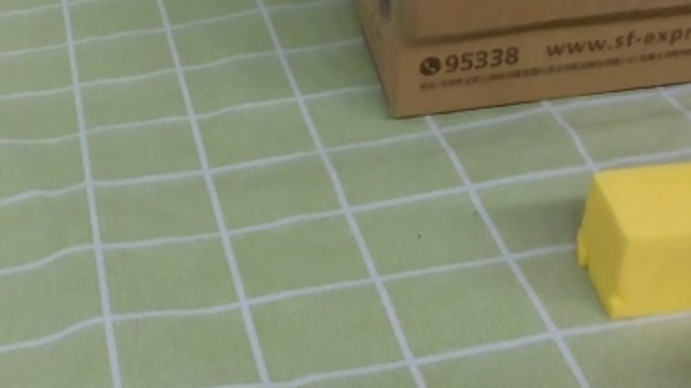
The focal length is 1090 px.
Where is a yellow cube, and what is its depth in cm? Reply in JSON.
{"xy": [657, 238], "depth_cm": 33.9}
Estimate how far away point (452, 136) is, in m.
0.44
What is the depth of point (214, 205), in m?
0.42
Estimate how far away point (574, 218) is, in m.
0.40
